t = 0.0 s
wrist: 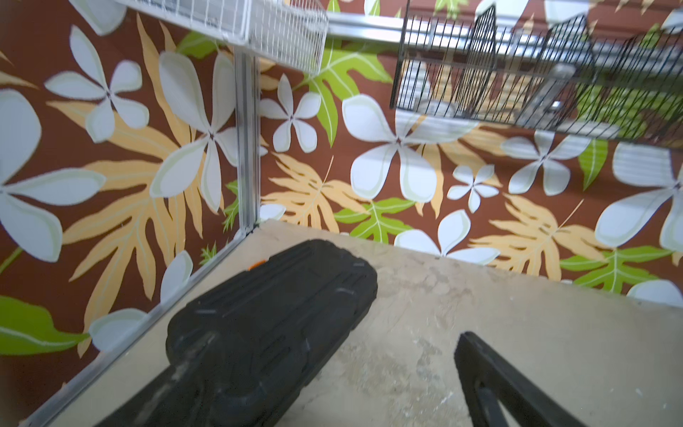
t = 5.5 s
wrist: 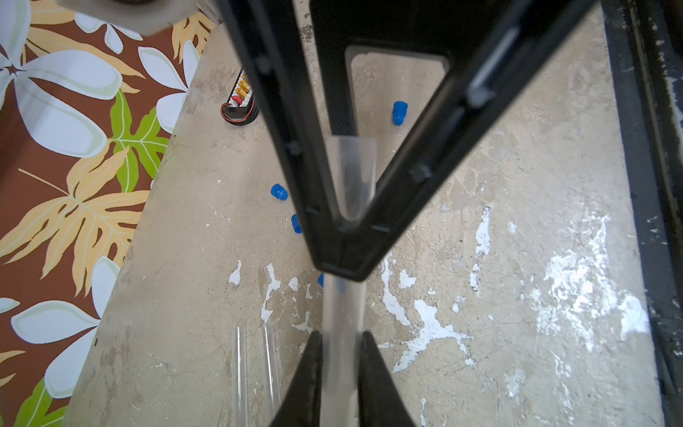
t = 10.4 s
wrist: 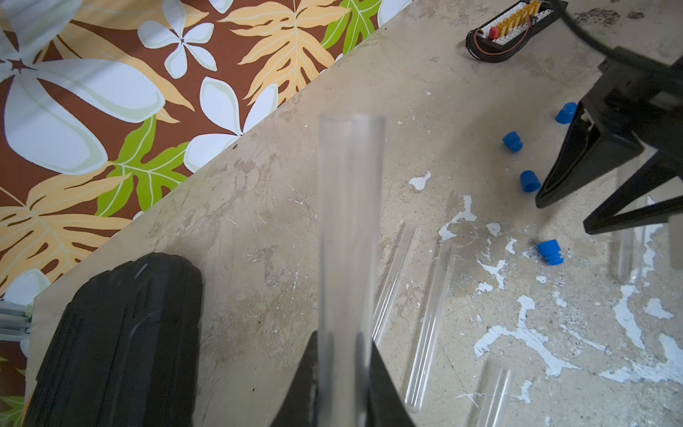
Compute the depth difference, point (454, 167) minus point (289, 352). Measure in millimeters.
55 millimetres
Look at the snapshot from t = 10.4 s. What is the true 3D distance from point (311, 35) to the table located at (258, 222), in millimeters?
359 millimetres
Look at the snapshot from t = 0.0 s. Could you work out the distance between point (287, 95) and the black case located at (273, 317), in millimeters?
411 millimetres
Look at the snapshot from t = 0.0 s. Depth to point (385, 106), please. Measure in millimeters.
470 millimetres
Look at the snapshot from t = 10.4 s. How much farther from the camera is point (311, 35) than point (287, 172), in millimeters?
80 millimetres
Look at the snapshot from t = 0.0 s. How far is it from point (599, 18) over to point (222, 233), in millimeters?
746 millimetres
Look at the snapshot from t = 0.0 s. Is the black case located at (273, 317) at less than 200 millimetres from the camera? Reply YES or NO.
NO
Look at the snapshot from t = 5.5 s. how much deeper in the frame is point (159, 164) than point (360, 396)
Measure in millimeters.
464 millimetres
